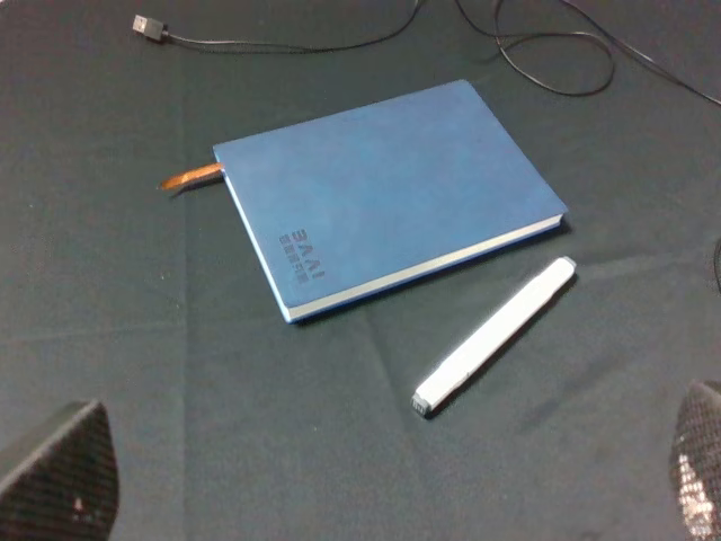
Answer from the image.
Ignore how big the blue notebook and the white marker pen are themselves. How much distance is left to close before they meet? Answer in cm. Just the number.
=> 2.1
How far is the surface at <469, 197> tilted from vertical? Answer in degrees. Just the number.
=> 89
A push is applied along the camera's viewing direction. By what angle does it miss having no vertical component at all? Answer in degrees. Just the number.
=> 54
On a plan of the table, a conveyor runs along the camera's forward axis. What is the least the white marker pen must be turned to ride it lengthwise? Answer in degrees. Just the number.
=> 42
